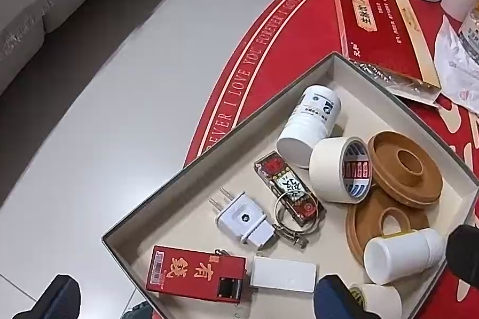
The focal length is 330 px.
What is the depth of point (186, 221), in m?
0.268
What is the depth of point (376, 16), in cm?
34.1
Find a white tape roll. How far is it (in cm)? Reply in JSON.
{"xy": [338, 170], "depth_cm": 22.2}
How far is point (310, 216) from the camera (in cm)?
25.2
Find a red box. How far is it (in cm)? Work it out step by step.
Location: (178, 271)
Edges: (149, 267), (244, 281)
Apparent size = √((244 − 149)² + (281 − 267)²) = 96 px
Physical size ≈ 6.8 cm
Distance from the camera = focal length × physical size ÷ apparent size = 330 × 6.8 ÷ 96 = 23.4 cm
